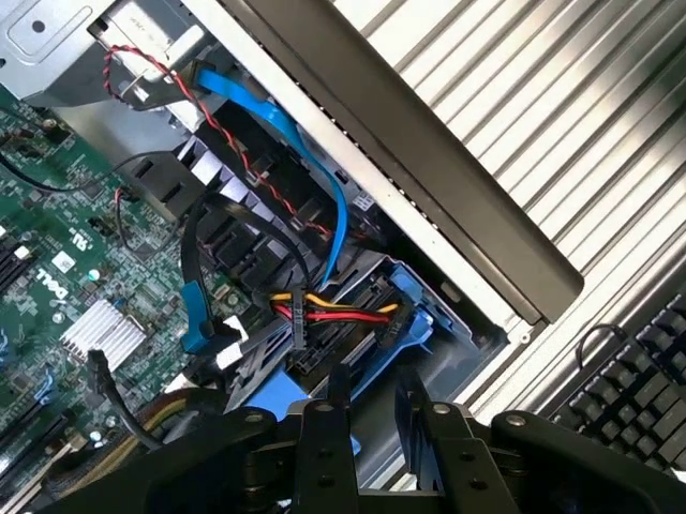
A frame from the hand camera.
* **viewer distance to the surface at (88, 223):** 30 centimeters
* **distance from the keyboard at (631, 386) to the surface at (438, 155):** 31 centimeters
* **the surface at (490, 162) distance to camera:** 37 centimeters
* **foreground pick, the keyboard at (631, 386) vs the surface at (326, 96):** The surface at (326, 96)
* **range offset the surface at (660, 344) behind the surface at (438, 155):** 16 centimeters
